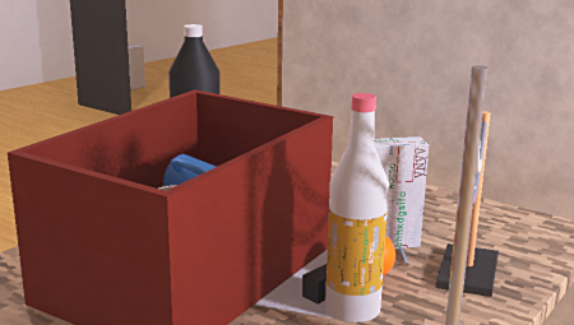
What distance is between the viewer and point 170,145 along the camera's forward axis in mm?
1263

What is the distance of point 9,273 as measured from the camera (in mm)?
1168

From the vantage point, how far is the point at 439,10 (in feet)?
5.004

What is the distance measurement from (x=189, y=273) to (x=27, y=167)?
0.247 metres

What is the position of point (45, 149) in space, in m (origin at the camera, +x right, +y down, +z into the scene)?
(-0.316, -0.016, 1.043)

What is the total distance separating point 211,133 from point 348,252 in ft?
1.271

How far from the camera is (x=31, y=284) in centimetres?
106.0

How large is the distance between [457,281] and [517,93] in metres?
0.654

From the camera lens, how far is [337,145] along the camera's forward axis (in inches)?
68.87

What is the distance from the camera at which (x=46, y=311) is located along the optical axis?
106.0 cm

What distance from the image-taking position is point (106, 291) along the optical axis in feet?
3.217

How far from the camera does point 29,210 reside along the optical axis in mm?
1016

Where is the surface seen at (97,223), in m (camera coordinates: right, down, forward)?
(-0.227, 0.074, 0.953)

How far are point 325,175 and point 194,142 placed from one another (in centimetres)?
24.8

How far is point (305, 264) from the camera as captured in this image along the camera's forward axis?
119.9 cm

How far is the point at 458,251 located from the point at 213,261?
0.981 ft

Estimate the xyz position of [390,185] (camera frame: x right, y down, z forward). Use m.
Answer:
(0.161, 0.036, 1.219)
